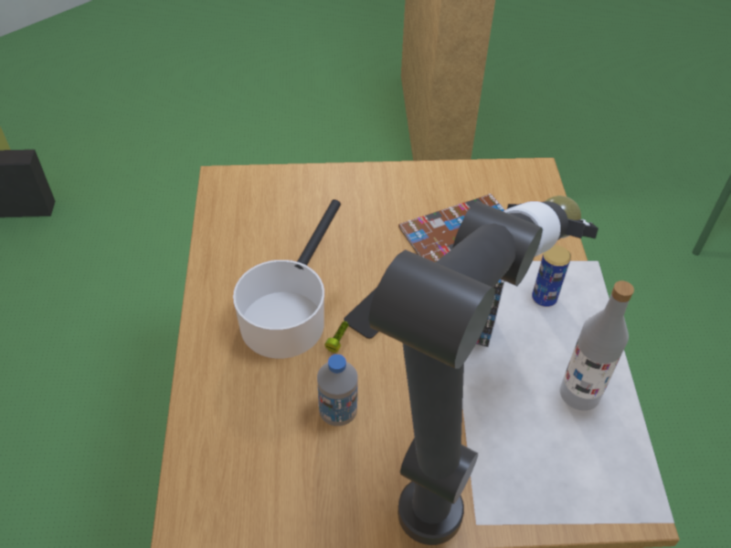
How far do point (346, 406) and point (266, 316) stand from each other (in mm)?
295

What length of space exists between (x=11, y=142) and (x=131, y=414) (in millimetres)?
1484

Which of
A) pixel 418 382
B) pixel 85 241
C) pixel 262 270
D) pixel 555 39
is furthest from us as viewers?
pixel 555 39

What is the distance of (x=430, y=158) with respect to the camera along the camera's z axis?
2.727 meters

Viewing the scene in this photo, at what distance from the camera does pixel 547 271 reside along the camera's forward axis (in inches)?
58.10

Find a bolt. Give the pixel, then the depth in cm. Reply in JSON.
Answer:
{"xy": [334, 341], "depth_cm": 145.4}

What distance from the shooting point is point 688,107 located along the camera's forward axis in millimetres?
3397

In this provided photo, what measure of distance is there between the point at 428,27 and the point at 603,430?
164.4 cm

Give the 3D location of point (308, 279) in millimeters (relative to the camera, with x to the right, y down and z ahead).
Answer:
(-112, 12, 1511)

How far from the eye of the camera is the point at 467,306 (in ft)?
2.160

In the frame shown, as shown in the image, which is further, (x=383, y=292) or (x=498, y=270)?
(x=498, y=270)

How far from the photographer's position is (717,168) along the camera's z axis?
10.264 ft

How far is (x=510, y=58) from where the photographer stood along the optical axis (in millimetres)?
3625

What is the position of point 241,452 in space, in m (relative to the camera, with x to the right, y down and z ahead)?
(-0.215, 0.310, 1.331)

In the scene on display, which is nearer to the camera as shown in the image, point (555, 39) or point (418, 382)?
point (418, 382)

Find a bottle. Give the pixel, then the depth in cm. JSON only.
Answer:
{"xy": [337, 391], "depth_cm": 128.7}

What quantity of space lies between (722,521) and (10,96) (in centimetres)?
319.9

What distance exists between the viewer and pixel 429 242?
165.3cm

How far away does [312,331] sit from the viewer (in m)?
1.442
